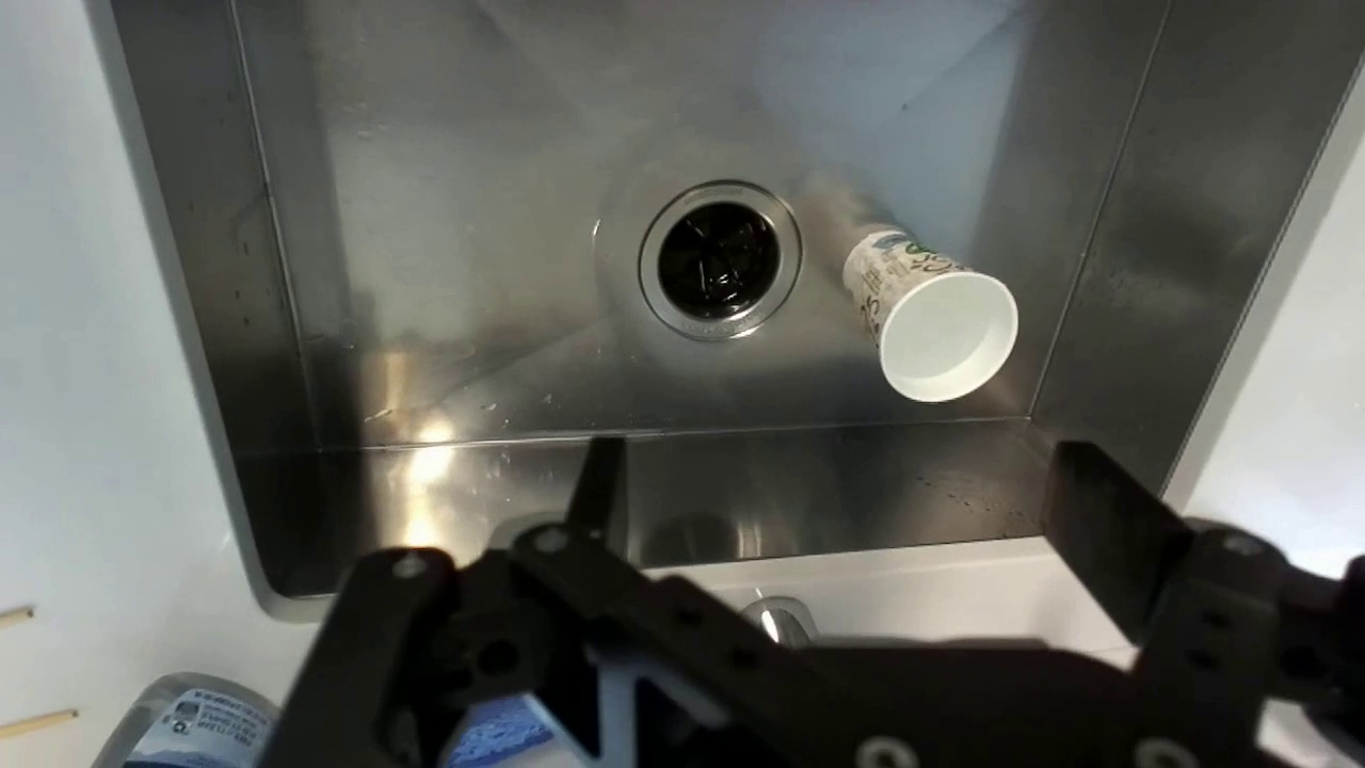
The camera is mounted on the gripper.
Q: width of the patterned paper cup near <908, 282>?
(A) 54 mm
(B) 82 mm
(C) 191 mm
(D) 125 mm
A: B
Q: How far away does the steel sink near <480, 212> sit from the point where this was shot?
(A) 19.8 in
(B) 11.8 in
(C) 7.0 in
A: A
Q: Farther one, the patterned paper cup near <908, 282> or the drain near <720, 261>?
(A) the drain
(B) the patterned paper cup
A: A
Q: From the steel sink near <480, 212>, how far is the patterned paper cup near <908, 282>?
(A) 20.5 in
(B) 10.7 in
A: B
